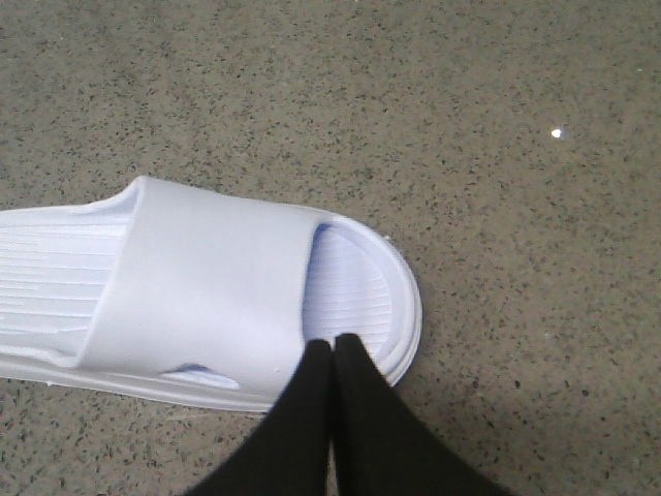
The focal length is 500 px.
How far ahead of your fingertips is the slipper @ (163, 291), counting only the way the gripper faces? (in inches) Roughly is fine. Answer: Close to 3 inches.
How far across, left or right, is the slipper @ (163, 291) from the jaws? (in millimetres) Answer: Maybe 64 millimetres left.
